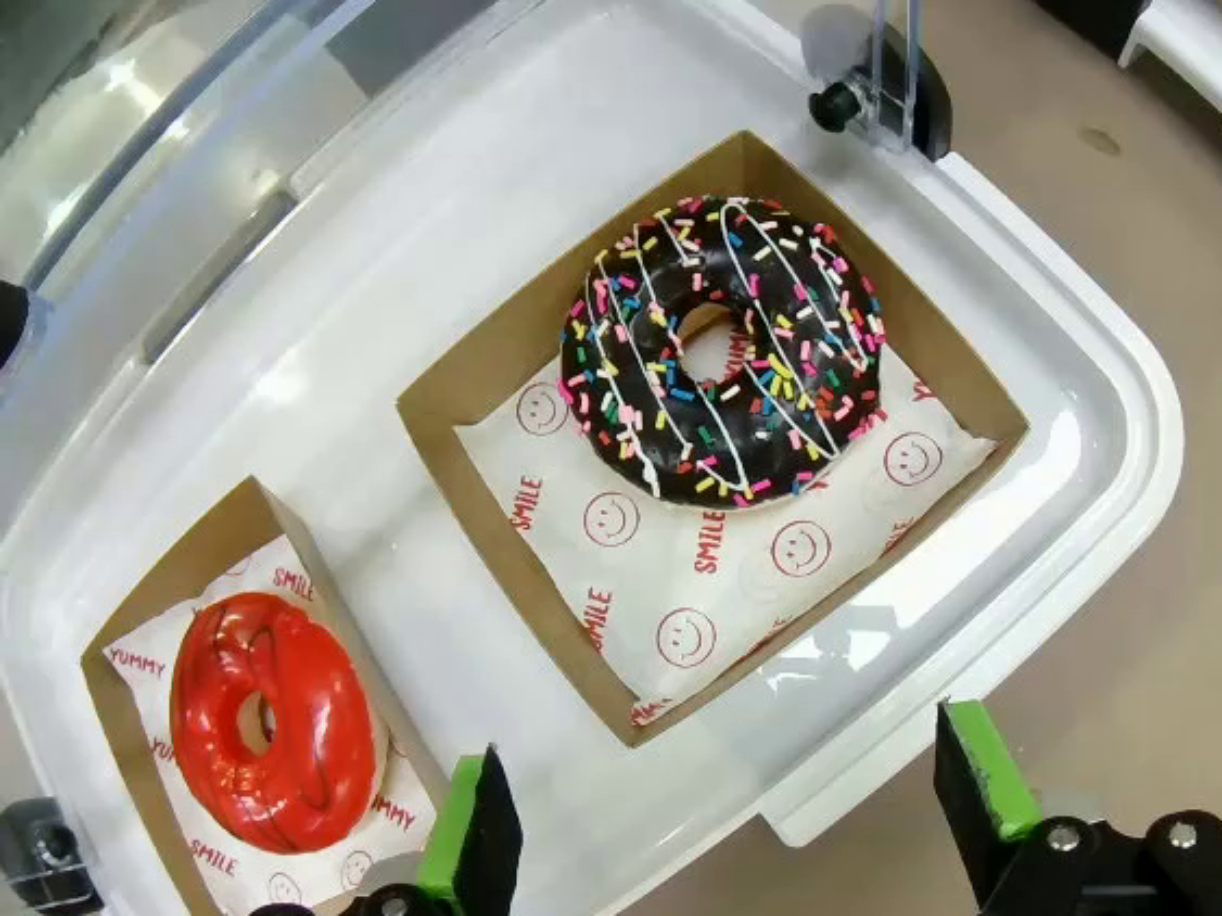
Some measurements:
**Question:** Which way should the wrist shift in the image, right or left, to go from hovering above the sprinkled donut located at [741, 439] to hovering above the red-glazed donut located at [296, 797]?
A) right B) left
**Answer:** B

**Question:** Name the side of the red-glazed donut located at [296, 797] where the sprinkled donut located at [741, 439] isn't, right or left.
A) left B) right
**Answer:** A

